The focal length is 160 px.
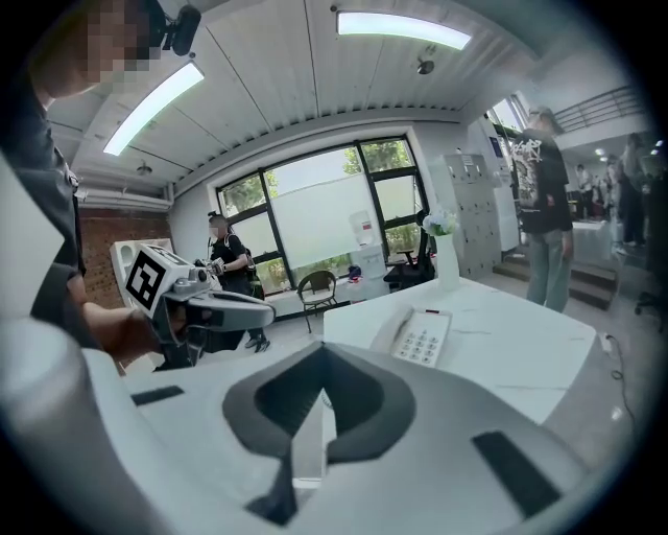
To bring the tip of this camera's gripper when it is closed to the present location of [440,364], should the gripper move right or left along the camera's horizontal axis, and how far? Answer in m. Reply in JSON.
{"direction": "right", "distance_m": 0.264}

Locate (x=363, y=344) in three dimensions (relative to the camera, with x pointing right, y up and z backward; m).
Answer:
(0.106, -0.237, -0.447)

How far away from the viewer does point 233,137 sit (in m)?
1.67

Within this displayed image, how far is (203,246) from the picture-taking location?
227.6 centimetres

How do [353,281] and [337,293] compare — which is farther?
[337,293]

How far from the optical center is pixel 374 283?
1.99 meters

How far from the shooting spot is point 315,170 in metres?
2.37

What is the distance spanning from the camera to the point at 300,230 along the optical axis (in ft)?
8.33

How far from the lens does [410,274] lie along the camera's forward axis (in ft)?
5.45

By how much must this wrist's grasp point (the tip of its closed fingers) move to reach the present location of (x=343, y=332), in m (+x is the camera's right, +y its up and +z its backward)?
(0.060, -0.184, -0.432)

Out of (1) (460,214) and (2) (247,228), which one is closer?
(1) (460,214)

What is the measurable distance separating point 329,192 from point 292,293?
1.75 metres

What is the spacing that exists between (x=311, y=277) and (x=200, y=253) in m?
2.01

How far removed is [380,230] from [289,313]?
2.02 meters

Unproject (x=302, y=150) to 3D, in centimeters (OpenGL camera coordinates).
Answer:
(-43.7, 187.5, -220.6)

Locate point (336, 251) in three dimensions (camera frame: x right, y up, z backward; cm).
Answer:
(12.3, 25.5, -260.6)

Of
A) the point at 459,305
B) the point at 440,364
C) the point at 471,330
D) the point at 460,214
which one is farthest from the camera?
the point at 460,214

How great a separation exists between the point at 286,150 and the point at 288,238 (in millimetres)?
1407

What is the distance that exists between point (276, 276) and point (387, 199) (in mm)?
2365

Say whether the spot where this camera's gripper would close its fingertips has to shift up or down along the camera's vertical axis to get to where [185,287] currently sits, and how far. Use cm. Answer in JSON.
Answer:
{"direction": "up", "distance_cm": 2.8}

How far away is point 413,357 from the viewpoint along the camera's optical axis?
0.982 feet

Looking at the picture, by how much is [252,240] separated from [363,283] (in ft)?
6.63

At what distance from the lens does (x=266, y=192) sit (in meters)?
2.39

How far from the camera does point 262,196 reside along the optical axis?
2454 millimetres

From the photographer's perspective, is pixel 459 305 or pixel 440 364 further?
pixel 459 305

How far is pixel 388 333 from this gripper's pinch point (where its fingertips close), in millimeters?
333

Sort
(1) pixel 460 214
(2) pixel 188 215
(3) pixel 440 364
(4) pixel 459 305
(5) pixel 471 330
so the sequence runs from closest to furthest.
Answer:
(3) pixel 440 364 < (5) pixel 471 330 < (4) pixel 459 305 < (1) pixel 460 214 < (2) pixel 188 215
